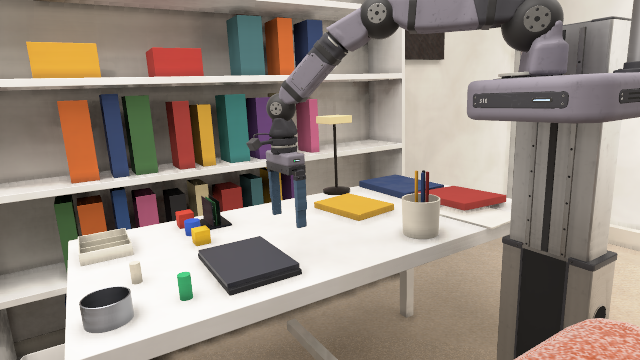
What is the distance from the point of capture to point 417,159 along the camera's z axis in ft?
9.740

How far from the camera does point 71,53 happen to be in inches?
58.65

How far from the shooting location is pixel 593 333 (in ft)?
1.448

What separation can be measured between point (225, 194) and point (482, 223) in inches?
45.88

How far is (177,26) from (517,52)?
9.095ft

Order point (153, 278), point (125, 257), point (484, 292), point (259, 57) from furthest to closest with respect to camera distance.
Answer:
1. point (484, 292)
2. point (259, 57)
3. point (125, 257)
4. point (153, 278)

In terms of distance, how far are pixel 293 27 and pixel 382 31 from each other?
1.392 metres

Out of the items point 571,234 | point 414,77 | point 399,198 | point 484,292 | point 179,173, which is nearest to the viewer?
point 571,234

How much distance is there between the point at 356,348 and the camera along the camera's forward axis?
1819mm

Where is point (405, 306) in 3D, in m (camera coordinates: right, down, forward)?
(0.437, 0.646, 2.036)

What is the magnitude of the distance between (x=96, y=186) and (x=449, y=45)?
2.524 metres

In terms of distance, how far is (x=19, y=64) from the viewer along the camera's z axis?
1615mm

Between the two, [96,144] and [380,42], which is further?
[380,42]

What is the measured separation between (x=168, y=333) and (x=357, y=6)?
1820 mm

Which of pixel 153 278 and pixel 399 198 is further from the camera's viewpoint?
pixel 399 198

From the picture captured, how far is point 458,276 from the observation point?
2.472m

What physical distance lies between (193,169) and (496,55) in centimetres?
267.0

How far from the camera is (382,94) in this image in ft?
7.999

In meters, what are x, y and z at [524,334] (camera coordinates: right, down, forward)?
(0.521, 0.394, 1.015)

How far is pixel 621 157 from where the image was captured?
2.813 meters

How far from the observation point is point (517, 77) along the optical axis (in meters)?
0.757

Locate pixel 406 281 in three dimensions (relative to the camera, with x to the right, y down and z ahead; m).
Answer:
(0.435, 0.510, 2.001)

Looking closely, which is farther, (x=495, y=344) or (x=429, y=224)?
(x=495, y=344)
